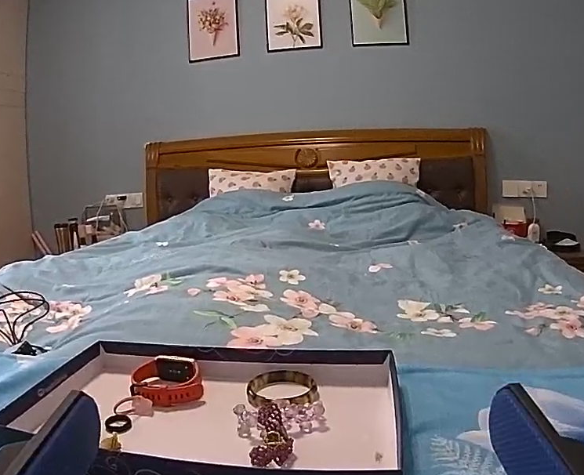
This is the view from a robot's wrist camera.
1. So which is further, pixel (551, 238) or pixel (459, 291)? Reply in plain English.
Comparing pixel (459, 291) and pixel (551, 238), the more distant object is pixel (551, 238).
2. Measured from the camera, is pixel (339, 424) farther than pixel (128, 460)?
Yes.
3. i need the depth for pixel (523, 146)
Reply in plain English.
From the lens, pixel (523, 146) is about 229.8 cm away.
